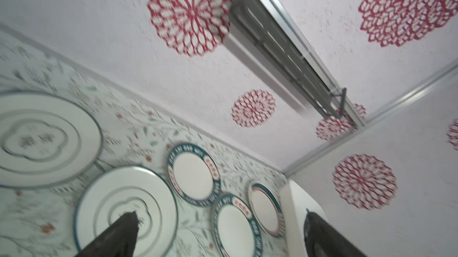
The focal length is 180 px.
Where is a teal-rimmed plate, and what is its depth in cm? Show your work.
Pixel: (193, 173)
Endpoints: (182, 143), (205, 205)
Size in pixels = √((205 - 182)² + (205 - 143)²) = 66 px
Actual size ≈ 17.0 cm
Distance from the camera = focal length × actual size / size in pixels = 180 × 17.0 / 66 = 46.4 cm
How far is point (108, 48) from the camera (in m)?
0.450
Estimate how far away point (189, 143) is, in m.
0.528
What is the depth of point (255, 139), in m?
0.762
